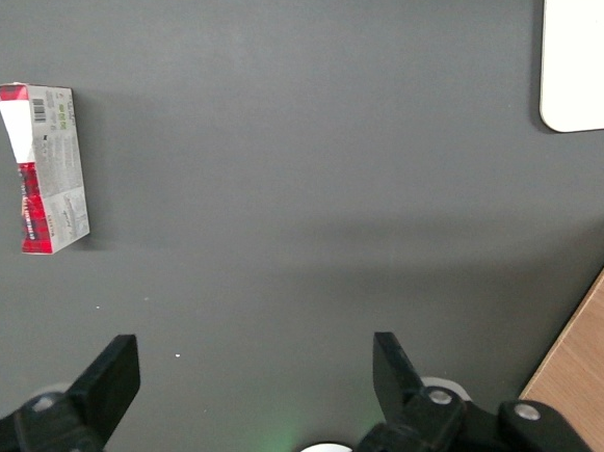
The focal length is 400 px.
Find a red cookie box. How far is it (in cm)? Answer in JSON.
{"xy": [46, 166], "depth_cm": 51.6}
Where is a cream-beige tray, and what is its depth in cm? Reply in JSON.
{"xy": [580, 47], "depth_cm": 51.9}
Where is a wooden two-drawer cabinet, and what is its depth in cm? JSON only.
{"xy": [583, 374], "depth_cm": 52.4}
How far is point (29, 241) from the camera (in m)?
0.509
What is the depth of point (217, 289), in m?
0.625
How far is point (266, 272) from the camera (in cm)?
61.5
